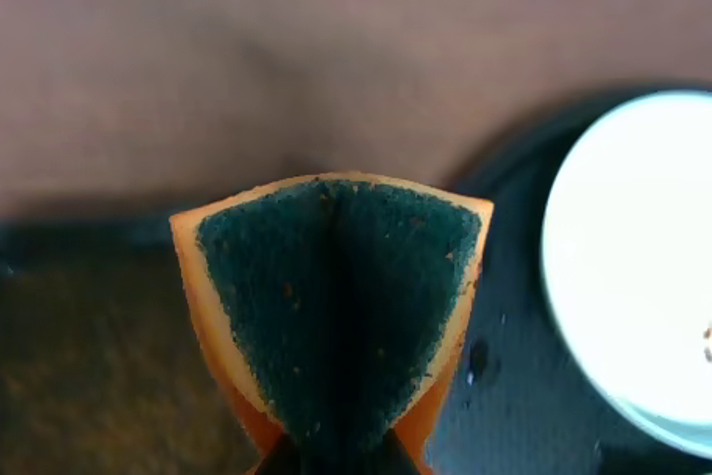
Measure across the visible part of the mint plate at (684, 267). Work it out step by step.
Physical span ~ 18.7 cm
Edge pixels: (686, 92), (686, 450)
Span in pixels = 450 - 92 = 358 px
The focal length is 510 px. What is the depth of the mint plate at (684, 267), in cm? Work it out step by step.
Depth = focal length * physical span / span in pixels = 510 * 18.7 / 358 = 26.6 cm
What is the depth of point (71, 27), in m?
0.269
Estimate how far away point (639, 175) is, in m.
0.277
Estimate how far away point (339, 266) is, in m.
0.086
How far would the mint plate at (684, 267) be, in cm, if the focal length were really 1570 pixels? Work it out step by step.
Depth = focal length * physical span / span in pixels = 1570 * 18.7 / 358 = 82.0 cm
